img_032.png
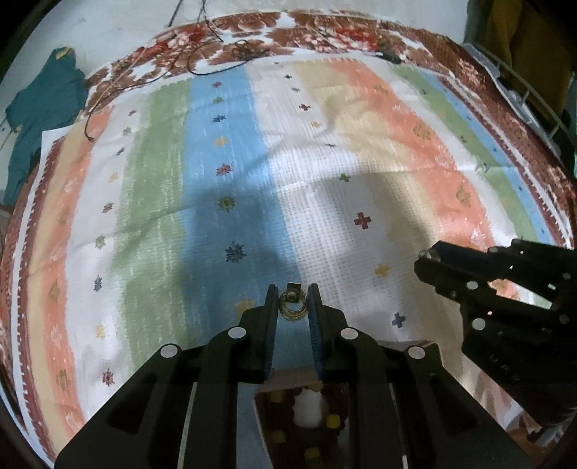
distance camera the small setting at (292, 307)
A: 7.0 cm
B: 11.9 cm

B: 11.9 cm

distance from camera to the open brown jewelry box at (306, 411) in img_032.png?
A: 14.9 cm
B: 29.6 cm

A: 14.9 cm

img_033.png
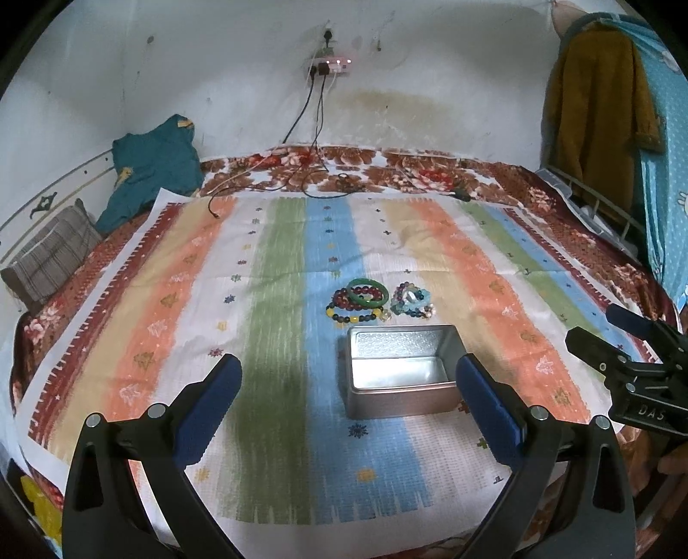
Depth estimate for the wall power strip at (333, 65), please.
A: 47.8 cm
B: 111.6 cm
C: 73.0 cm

C: 73.0 cm

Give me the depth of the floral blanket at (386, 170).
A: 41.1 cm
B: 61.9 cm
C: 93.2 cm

C: 93.2 cm

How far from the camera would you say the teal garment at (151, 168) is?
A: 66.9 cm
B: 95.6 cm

A: 66.9 cm

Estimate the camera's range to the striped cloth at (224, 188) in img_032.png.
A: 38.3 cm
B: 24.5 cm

B: 24.5 cm

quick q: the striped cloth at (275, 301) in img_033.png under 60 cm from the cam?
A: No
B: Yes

B: Yes

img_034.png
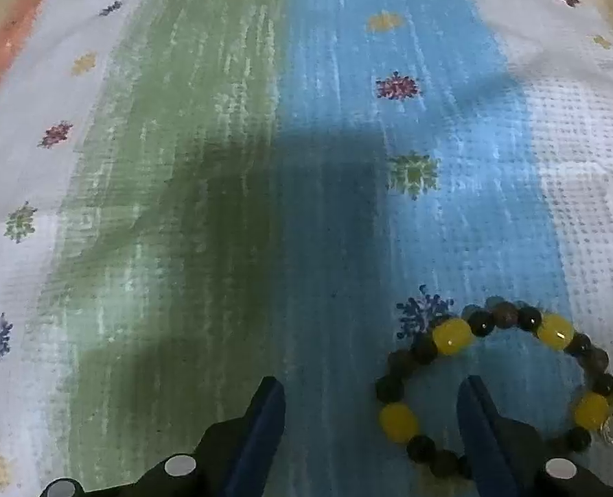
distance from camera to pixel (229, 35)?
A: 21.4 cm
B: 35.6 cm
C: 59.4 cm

A: 21.4 cm

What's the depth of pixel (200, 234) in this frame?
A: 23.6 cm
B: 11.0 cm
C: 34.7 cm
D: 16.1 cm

D: 16.1 cm

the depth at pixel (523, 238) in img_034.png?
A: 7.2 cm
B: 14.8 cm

B: 14.8 cm

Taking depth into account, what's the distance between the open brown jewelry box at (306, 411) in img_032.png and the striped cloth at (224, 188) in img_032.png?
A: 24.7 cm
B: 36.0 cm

A: 24.7 cm

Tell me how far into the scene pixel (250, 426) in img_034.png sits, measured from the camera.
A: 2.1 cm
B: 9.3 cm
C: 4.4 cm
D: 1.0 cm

B: 9.3 cm

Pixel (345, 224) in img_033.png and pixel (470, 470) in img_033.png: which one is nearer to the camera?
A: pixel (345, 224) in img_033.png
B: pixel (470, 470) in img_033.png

B: pixel (470, 470) in img_033.png

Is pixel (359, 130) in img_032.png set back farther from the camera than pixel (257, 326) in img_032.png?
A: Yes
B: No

A: Yes

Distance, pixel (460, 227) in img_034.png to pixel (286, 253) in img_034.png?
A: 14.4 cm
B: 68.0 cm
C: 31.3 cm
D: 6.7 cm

D: 6.7 cm

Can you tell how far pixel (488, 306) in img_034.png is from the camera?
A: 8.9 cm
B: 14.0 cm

B: 14.0 cm

